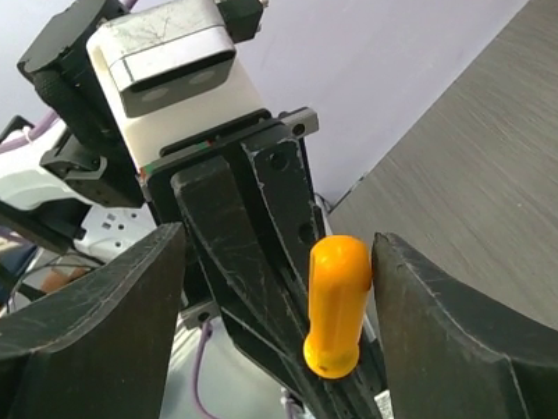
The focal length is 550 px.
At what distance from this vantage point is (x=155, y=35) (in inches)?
6.89

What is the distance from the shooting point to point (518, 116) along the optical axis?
628 millimetres

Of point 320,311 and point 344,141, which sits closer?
point 320,311

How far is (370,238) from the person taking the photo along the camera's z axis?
73.8 centimetres

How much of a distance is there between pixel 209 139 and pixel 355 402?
0.118 metres

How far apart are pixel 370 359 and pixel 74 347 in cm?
18.7

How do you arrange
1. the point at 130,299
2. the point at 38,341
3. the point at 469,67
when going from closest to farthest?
1. the point at 38,341
2. the point at 130,299
3. the point at 469,67

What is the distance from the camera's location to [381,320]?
5.09 inches

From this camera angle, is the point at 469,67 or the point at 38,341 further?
the point at 469,67

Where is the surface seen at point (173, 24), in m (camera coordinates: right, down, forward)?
(-0.035, -0.061, 0.177)

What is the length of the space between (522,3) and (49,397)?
2.741 ft

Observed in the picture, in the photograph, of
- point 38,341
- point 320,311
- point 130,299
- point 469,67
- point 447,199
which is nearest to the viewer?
point 38,341

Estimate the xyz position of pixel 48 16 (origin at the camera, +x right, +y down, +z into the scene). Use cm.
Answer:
(-30.7, -25.6, 70.5)

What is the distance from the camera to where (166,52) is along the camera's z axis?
0.175m

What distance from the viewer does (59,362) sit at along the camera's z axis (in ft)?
0.223

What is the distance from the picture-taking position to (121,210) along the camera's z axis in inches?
22.74

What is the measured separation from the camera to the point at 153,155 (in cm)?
21.9

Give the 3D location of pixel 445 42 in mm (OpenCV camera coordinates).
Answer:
(254, -254, 807)

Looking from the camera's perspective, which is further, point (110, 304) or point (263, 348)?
point (263, 348)

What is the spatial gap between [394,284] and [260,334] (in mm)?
129

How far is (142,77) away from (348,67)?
26.72 inches

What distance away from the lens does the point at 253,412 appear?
2.438 ft
